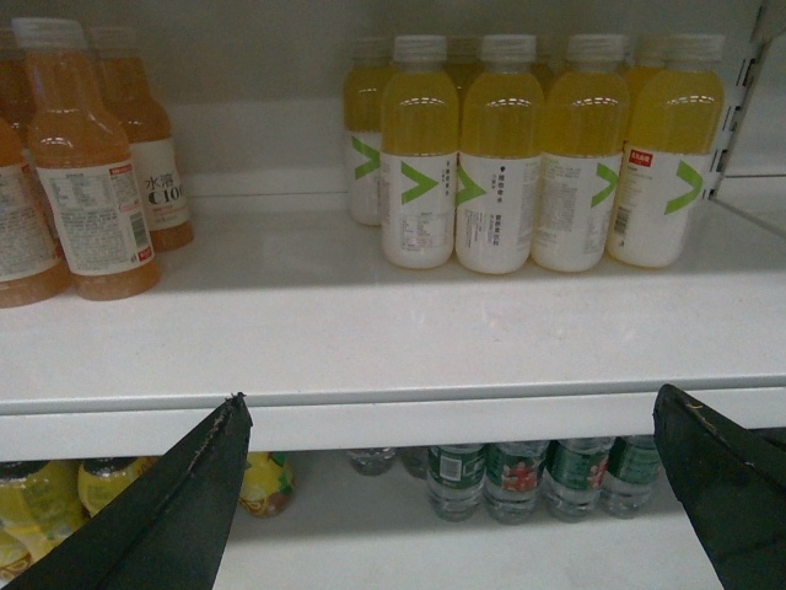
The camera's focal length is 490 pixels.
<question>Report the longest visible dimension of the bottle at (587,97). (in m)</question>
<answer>It comes to about 0.180 m.</answer>
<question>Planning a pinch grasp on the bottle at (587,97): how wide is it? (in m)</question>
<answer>My estimate is 0.061 m.</answer>
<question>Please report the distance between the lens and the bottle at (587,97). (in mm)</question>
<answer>The camera is 364 mm from the bottle at (587,97).</answer>
